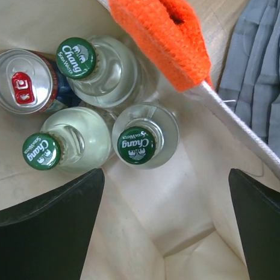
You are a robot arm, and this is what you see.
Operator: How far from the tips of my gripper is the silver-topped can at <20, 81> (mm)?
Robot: 144 mm
